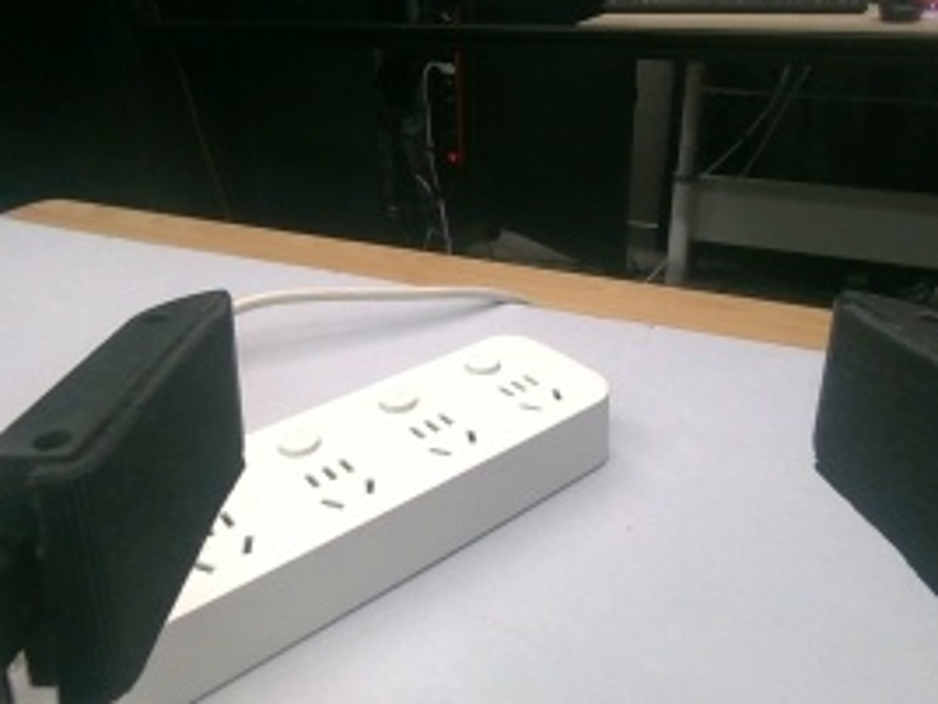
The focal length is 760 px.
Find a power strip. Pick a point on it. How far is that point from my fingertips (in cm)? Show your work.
Where the fingertips would meet: at (504, 328), depth: about 11.2 cm
Power strip: at (404, 471), depth: about 24.9 cm
Ahead = object depth - fingertip depth = 24.9 - 11.2 = 13.7 cm
Right of the fingertips: about -2.2 cm
Down from the fingertips: about 5.5 cm
Total distance = sqrt(ahead^2 + right^2 + down^2) = sqrt(13.7^2 + (-2.2)^2 + 5.5^2) = 14.9 cm
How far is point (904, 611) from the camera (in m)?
0.227
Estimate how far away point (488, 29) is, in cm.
112.2
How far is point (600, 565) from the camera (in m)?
0.249
